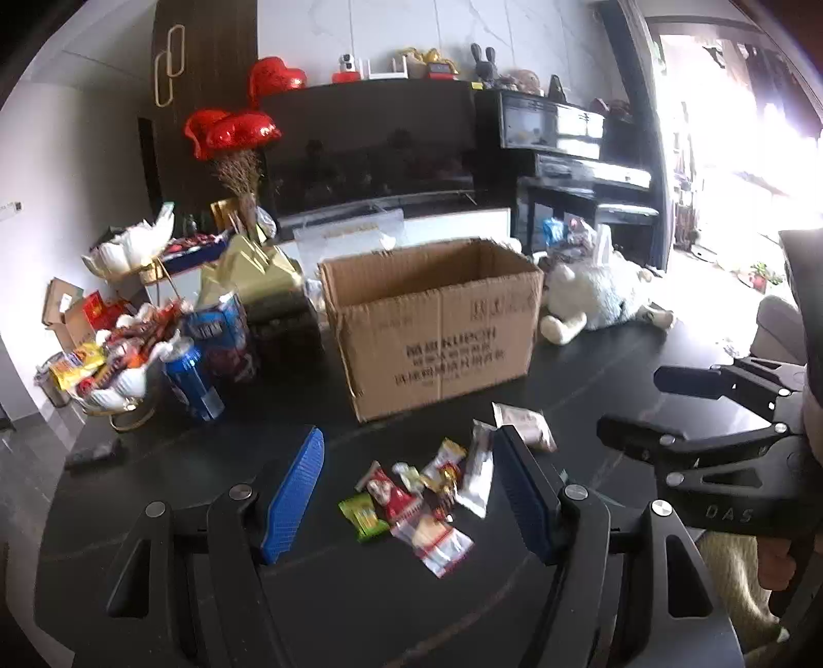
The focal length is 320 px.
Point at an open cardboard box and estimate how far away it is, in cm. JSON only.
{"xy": [432, 329], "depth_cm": 31.5}
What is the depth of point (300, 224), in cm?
152.0
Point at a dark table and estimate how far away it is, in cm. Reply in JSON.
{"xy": [319, 607], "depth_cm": 18.9}
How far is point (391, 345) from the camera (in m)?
0.311
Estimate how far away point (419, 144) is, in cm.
148.7
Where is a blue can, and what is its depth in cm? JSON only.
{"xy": [193, 381], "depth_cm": 33.1}
